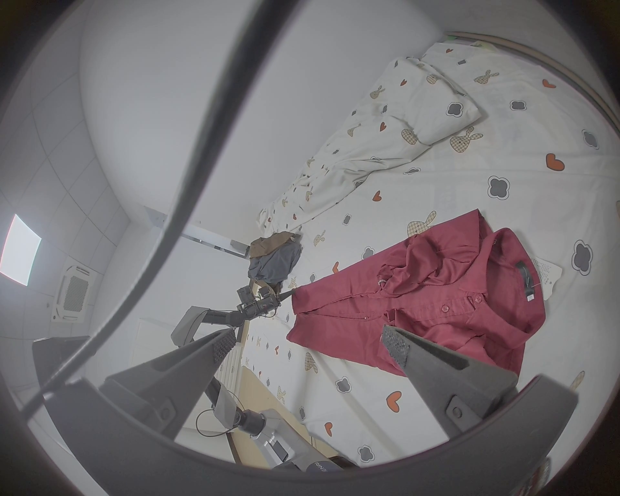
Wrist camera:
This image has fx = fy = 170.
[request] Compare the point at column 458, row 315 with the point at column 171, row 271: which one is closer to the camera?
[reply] The point at column 458, row 315
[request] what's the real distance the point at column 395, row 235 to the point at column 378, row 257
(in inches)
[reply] 3.0 in
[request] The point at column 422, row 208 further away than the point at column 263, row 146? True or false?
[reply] False
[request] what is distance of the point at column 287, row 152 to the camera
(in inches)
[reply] 43.4 in
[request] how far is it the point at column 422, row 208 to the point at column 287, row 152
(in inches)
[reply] 41.4 in
